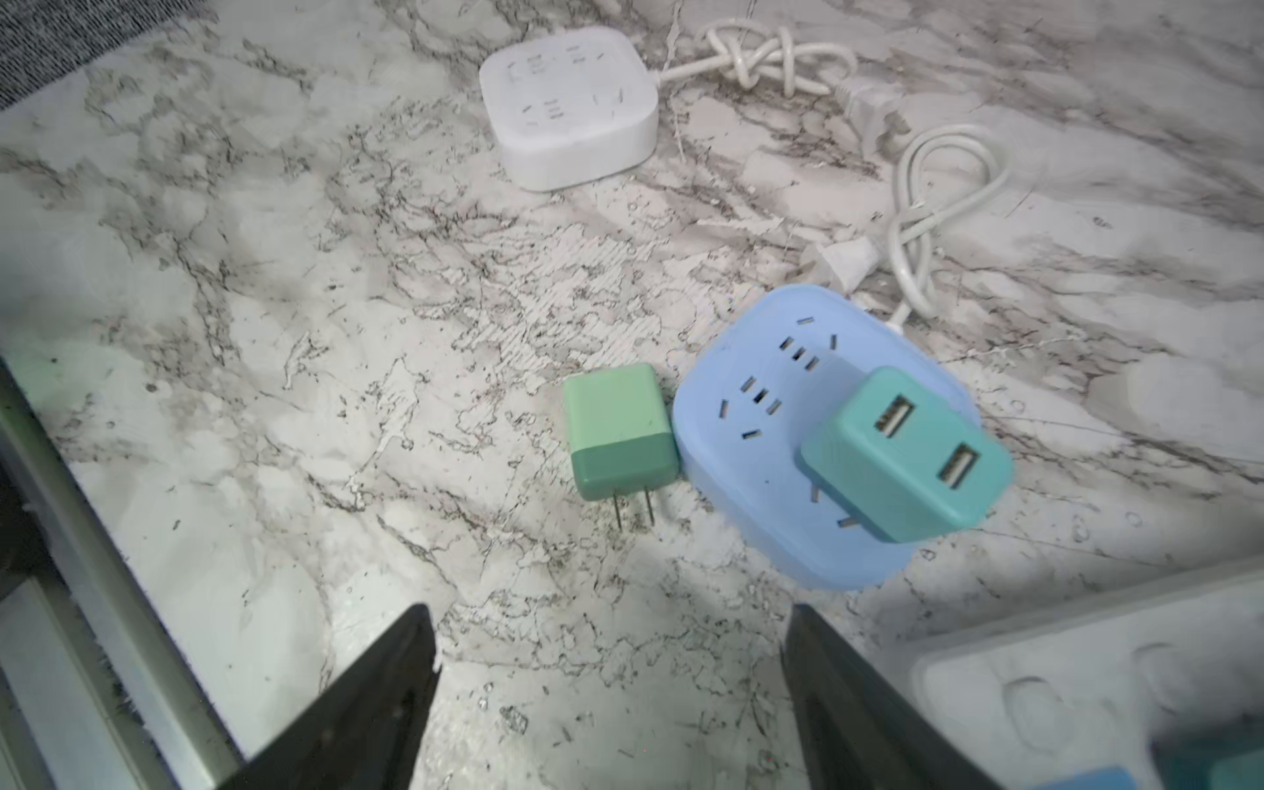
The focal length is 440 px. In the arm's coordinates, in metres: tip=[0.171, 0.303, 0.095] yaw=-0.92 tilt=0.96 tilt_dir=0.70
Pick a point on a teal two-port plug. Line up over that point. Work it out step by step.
Teal two-port plug: pixel (904, 449)
Going straight down, the gripper lands at: (632, 638)
Gap right in the image ~ 0.076 m
Gap up in the image ~ 0.042 m
Image right, in the arm's axes = (cos(yaw), sin(yaw)) = (cos(-0.92), sin(-0.92)) = (0.606, -0.796)
Image up, in the arm's axes = (-sin(yaw), cos(yaw)) = (0.796, 0.606)
Move = gap right * image right + gap up * image up = 0.076 * (0.606, -0.796) + 0.042 * (0.796, 0.606) = (0.079, -0.035) m
New position = tip + move = (0.171, 0.303) + (0.079, -0.035) = (0.250, 0.268) m
Length of the move = sqrt(0.079**2 + (-0.035)**2) = 0.086 m
Lined up to begin with (within 0.02 m)? 0.086 >= 0.02, so no
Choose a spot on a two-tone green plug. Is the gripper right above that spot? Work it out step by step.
Two-tone green plug: pixel (620, 430)
Going straight down, the gripper lands at: (632, 638)
Gap right in the image ~ -0.004 m
Gap up in the image ~ 0.069 m
Image right, in the arm's axes = (cos(yaw), sin(yaw)) = (cos(-0.92), sin(-0.92)) = (0.606, -0.796)
Image up, in the arm's axes = (-sin(yaw), cos(yaw)) = (0.796, 0.606)
Move = gap right * image right + gap up * image up = -0.004 * (0.606, -0.796) + 0.069 * (0.796, 0.606) = (0.053, 0.045) m
New position = tip + move = (0.171, 0.303) + (0.053, 0.045) = (0.224, 0.348) m
Length of the move = sqrt(0.053**2 + 0.045**2) = 0.070 m
Lined up (within 0.02 m)? 0.070 >= 0.02, so no
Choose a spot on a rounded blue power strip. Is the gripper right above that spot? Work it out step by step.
Rounded blue power strip: pixel (717, 449)
Going straight down, the gripper lands at: (632, 638)
Gap right in the image ~ 0.034 m
Gap up in the image ~ 0.060 m
Image right, in the arm's axes = (cos(yaw), sin(yaw)) = (cos(-0.92), sin(-0.92)) = (0.606, -0.796)
Image up, in the arm's axes = (-sin(yaw), cos(yaw)) = (0.796, 0.606)
Move = gap right * image right + gap up * image up = 0.034 * (0.606, -0.796) + 0.060 * (0.796, 0.606) = (0.068, 0.009) m
New position = tip + move = (0.171, 0.303) + (0.068, 0.009) = (0.239, 0.312) m
Length of the move = sqrt(0.068**2 + 0.009**2) = 0.069 m
Lined up (within 0.02 m)? 0.069 >= 0.02, so no
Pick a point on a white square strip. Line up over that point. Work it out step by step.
White square strip: pixel (566, 108)
Going straight down, the gripper lands at: (632, 638)
Gap right in the image ~ -0.036 m
Gap up in the image ~ 0.255 m
Image right, in the arm's axes = (cos(yaw), sin(yaw)) = (cos(-0.92), sin(-0.92)) = (0.606, -0.796)
Image up, in the arm's axes = (-sin(yaw), cos(yaw)) = (0.796, 0.606)
Move = gap right * image right + gap up * image up = -0.036 * (0.606, -0.796) + 0.255 * (0.796, 0.606) = (0.181, 0.183) m
New position = tip + move = (0.171, 0.303) + (0.181, 0.183) = (0.352, 0.486) m
Length of the move = sqrt(0.181**2 + 0.183**2) = 0.257 m
Lined up to begin with (within 0.02 m)? 0.257 >= 0.02, so no
